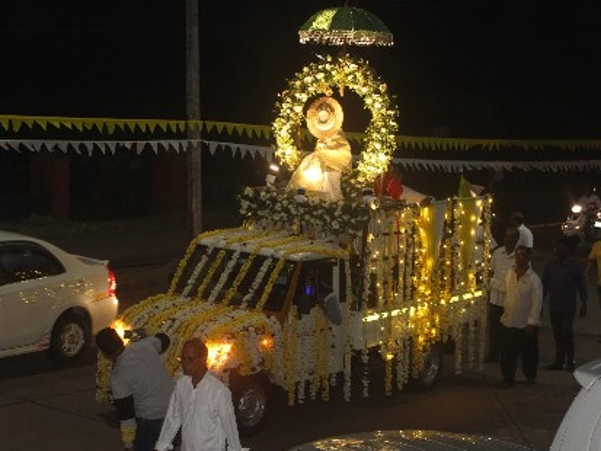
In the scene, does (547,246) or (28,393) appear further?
(547,246)

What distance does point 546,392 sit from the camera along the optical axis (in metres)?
13.3

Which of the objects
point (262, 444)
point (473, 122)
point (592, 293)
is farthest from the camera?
point (473, 122)

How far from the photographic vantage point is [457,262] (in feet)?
43.2

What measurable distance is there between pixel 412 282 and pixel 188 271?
7.84 ft

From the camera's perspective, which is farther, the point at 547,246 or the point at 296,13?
the point at 296,13

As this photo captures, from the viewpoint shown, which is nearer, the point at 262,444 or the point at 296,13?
the point at 262,444

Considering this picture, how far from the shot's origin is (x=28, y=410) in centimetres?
1177

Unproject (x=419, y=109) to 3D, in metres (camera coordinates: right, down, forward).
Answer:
(4.20, -4.08, 41.67)

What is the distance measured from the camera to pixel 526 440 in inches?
433

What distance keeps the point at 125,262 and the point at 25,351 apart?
1092cm

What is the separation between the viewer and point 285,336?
36.3 ft

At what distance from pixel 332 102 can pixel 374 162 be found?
0.88 m

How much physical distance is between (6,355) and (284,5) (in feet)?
78.4

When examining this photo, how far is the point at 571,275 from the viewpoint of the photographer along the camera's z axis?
551 inches

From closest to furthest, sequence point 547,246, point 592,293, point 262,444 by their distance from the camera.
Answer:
point 262,444
point 592,293
point 547,246

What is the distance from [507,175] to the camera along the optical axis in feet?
144

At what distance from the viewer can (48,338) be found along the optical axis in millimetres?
13565

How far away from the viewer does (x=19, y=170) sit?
3179cm

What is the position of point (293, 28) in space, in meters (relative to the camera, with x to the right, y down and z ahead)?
(-0.22, -5.99, 35.77)

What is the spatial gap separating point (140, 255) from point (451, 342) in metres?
13.0

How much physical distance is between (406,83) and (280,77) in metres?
5.73

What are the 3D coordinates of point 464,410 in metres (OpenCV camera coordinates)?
(1.70, 1.92, 12.34)
